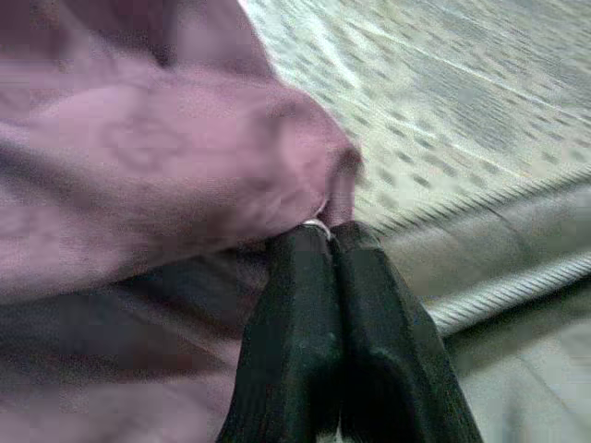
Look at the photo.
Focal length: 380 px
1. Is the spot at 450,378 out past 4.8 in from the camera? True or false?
False.
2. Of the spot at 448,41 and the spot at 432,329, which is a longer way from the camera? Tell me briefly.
Probably the spot at 448,41.
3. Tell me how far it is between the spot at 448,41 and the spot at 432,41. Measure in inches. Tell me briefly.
Roughly 0.7 in.
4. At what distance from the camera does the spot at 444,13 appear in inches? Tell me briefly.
About 13.8 in from the camera.
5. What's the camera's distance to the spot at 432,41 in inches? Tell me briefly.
Approximately 12.2 in.
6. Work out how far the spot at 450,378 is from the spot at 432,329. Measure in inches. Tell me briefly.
roughly 0.4 in
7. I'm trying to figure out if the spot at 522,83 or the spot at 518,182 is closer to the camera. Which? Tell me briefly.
That's the spot at 518,182.
